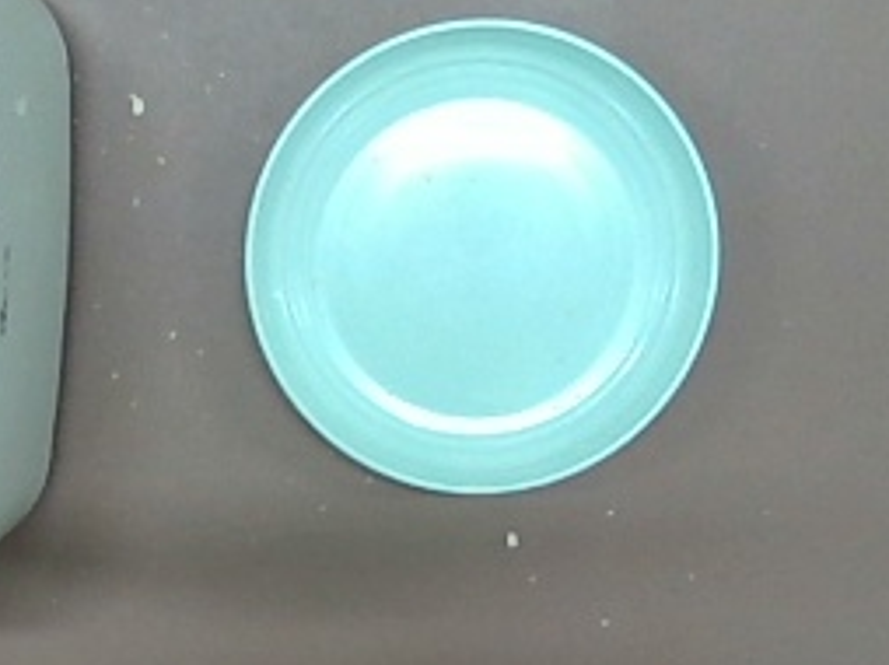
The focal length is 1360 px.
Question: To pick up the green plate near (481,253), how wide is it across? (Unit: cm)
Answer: 19.8 centimeters.

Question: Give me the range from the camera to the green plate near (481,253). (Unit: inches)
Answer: 23.2 inches.

